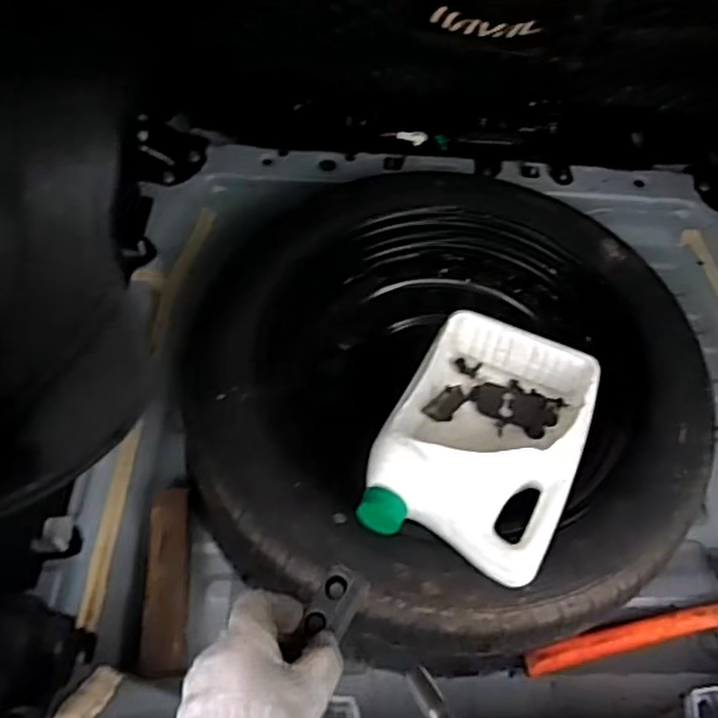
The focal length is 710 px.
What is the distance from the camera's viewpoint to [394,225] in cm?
101.8

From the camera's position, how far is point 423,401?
35.48 inches

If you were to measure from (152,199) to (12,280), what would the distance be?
2.181 feet

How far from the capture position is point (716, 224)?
1164 mm

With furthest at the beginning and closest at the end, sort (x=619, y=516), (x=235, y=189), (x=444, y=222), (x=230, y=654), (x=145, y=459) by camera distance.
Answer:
(x=235, y=189) > (x=444, y=222) > (x=145, y=459) > (x=619, y=516) > (x=230, y=654)

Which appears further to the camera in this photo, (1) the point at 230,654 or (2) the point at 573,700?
(2) the point at 573,700

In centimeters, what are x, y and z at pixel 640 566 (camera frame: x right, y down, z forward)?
(30.1, 22.0, 75.4)

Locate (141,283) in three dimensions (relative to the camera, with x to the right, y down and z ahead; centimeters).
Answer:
(-30.7, -11.0, 104.5)

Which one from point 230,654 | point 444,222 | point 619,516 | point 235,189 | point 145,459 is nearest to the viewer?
point 230,654

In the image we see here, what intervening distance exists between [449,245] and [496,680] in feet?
1.86

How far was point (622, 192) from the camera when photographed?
1.20 m

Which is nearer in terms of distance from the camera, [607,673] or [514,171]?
[607,673]

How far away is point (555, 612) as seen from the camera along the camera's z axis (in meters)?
0.72

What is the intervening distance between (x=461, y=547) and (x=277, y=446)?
0.23 m

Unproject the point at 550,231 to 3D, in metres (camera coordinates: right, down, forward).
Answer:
(0.281, -0.187, 1.007)

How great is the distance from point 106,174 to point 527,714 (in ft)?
2.35

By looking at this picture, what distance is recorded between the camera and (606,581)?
2.429 ft

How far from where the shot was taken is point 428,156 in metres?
1.16

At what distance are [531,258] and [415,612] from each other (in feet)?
1.72

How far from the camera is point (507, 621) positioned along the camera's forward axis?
2.384 ft

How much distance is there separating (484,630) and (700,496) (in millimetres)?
302

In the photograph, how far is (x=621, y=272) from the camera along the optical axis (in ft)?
3.13

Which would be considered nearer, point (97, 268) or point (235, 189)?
point (97, 268)
